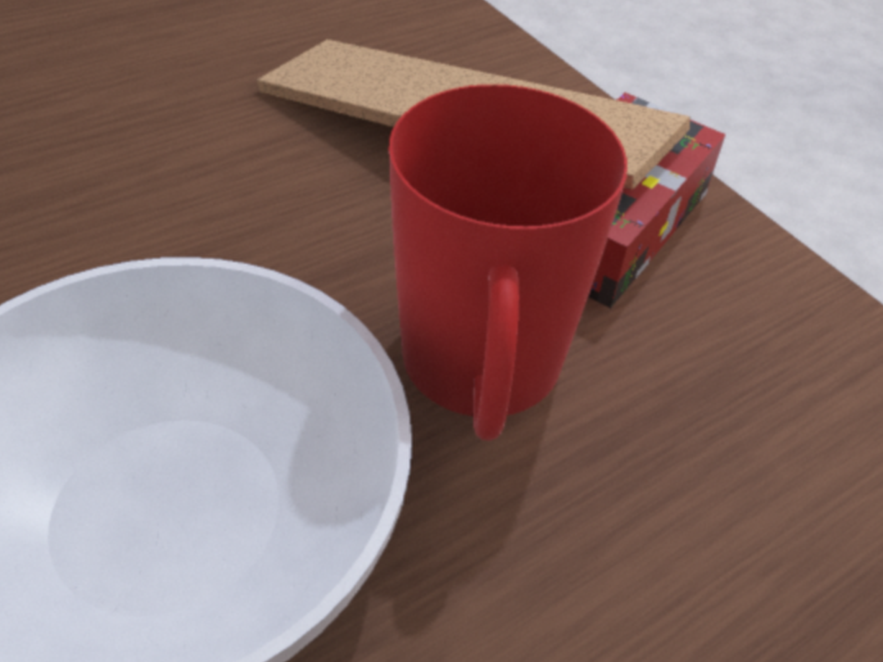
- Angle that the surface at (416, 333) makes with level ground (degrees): 85
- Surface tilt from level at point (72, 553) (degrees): 0
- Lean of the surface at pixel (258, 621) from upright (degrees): 59
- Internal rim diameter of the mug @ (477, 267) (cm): 8.2
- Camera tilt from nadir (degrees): 42
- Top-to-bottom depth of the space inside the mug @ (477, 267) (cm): 10.4
